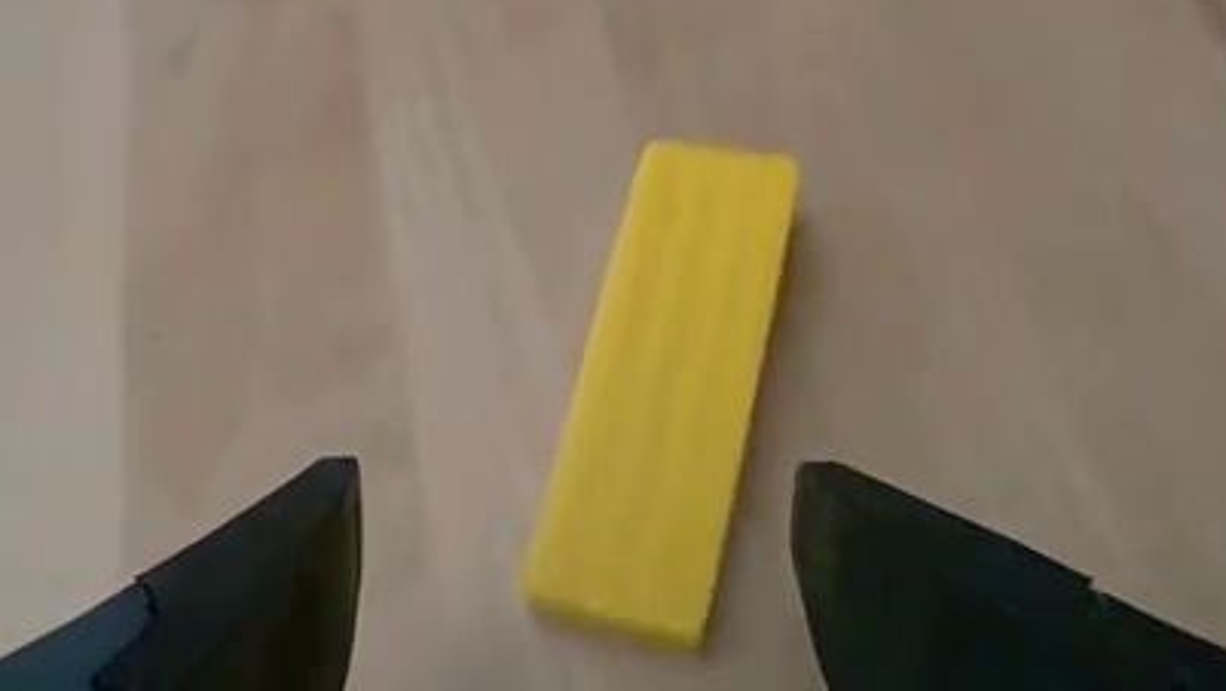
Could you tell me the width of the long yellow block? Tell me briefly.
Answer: Looks like 24 mm.
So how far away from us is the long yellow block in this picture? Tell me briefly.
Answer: Its depth is about 135 mm.
